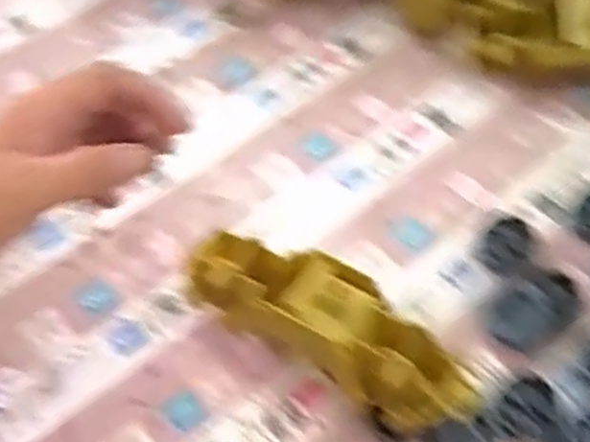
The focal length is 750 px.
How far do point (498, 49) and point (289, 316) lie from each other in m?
0.262

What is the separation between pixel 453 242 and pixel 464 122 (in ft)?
0.353

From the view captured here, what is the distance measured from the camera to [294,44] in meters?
0.598

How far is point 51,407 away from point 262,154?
0.739 ft

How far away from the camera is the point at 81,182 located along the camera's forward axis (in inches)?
13.59

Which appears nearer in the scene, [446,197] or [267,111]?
[446,197]

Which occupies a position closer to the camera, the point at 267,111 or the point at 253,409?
the point at 253,409

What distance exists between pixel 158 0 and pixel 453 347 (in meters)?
0.369

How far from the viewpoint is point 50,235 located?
500mm

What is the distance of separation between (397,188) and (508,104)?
4.51 inches

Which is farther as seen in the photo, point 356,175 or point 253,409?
point 356,175

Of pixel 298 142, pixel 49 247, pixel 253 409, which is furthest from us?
pixel 298 142

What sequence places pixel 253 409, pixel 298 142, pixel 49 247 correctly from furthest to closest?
1. pixel 298 142
2. pixel 49 247
3. pixel 253 409

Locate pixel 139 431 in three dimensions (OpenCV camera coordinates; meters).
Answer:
(-0.091, 0.123, 0.434)

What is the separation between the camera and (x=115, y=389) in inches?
17.62

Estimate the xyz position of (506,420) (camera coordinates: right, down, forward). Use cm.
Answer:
(12.3, 11.7, 44.4)

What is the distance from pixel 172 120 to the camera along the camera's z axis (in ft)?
1.247

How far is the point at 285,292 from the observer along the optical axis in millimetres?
420

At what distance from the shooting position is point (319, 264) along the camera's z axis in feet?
1.429

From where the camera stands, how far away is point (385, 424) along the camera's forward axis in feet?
1.379

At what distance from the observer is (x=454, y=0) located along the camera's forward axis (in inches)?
22.88

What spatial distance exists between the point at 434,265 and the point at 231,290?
0.143 metres

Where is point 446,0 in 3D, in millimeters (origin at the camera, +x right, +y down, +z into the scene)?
(115, -168, 584)
